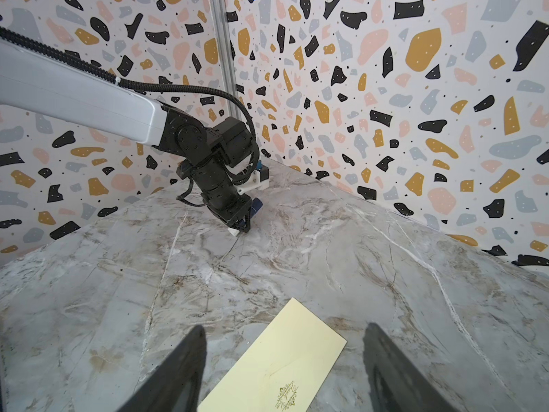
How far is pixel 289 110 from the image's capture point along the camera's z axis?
2.302 feet

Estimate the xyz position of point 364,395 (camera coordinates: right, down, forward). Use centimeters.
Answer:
(12.0, 23.5, 30.3)

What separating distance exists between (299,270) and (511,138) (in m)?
0.437

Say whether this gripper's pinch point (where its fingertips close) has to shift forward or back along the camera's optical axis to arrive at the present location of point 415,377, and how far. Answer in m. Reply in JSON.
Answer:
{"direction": "back", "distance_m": 0.030}

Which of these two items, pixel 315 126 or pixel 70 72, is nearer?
pixel 70 72

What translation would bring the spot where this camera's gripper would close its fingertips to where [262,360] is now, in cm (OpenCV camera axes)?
(-2.0, 16.3, 24.9)

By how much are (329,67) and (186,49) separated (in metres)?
0.430

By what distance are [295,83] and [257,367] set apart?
0.626m

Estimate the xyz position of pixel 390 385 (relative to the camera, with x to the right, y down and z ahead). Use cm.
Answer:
(3.6, 5.2, 7.0)

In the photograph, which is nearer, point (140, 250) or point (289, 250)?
point (289, 250)

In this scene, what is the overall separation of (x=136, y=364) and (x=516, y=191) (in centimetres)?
70.2

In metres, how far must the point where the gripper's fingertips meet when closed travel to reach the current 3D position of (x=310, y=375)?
0.291

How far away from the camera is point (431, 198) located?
52.2 cm

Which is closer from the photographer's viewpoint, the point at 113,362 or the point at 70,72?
the point at 70,72

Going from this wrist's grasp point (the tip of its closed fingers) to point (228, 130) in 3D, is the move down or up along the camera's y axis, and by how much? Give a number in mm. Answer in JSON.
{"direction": "up", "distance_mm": 171}

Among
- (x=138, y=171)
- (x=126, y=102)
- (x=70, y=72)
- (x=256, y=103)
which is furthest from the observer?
(x=256, y=103)

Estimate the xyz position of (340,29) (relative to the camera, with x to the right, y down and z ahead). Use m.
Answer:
(0.147, -0.367, 0.502)

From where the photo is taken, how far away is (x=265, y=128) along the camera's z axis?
809mm

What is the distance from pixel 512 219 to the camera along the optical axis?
428 mm

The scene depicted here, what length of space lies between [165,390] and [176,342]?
1.200 ft

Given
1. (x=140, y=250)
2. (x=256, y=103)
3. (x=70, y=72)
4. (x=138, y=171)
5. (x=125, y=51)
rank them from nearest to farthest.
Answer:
(x=70, y=72) < (x=140, y=250) < (x=125, y=51) < (x=138, y=171) < (x=256, y=103)

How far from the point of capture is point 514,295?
15.18 inches

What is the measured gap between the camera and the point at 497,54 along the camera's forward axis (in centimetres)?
35.3

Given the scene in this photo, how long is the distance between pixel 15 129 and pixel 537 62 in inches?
38.11

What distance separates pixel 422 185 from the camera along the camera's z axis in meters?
0.523

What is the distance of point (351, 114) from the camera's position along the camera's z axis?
572 mm

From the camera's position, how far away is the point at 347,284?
42.7cm
